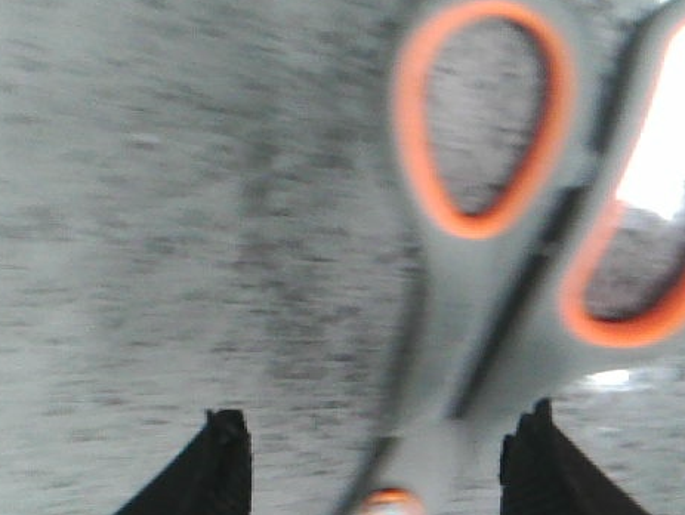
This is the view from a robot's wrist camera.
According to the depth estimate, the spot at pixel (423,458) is 16.2 cm from the camera.
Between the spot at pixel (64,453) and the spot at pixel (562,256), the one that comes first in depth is the spot at pixel (562,256).
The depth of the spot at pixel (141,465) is 17.6 cm.
